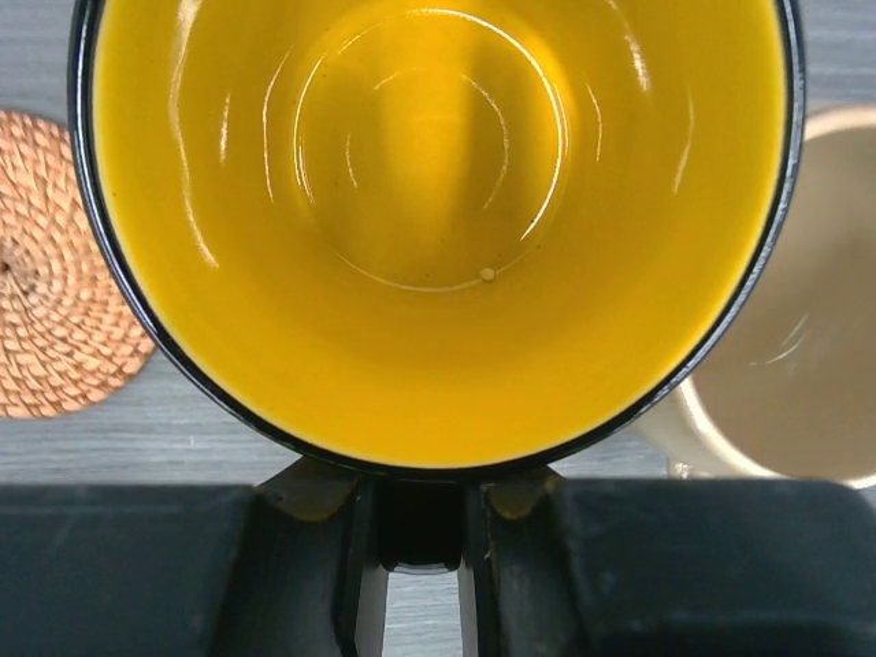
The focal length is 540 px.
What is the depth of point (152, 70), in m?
0.08
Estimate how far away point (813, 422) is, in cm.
13.8
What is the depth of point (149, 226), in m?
0.08
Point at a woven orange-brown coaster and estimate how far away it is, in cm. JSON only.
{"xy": [74, 342], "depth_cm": 19.1}
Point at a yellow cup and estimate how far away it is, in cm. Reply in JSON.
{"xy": [435, 238], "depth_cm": 13.3}
